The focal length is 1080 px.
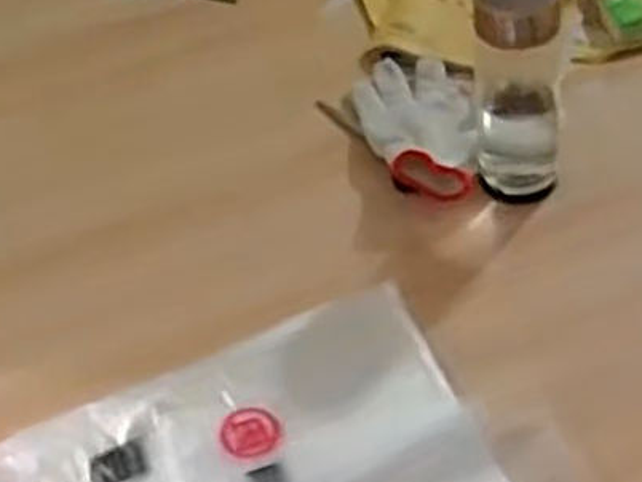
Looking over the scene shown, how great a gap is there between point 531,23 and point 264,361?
0.305 meters

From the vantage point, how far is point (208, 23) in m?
1.096

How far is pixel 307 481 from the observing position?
2.291 feet

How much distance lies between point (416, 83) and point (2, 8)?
449mm

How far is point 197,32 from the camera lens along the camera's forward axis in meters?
1.091

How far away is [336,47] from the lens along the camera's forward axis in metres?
1.041

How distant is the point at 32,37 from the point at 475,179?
501 millimetres

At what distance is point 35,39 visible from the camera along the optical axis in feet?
3.599

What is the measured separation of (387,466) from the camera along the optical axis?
2.303 ft

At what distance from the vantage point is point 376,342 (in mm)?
773

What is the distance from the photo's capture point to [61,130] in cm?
103.8

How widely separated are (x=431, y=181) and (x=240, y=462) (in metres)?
0.261

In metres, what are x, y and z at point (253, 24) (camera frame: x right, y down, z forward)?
(-0.068, -0.219, 1.084)

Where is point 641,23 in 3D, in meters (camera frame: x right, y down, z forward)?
(0.294, -0.199, 0.957)

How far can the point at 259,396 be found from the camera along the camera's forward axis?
29.82 inches

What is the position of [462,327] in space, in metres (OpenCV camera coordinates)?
(0.105, 0.063, 0.800)

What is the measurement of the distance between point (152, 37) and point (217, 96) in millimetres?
107

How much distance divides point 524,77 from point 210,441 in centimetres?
34.8
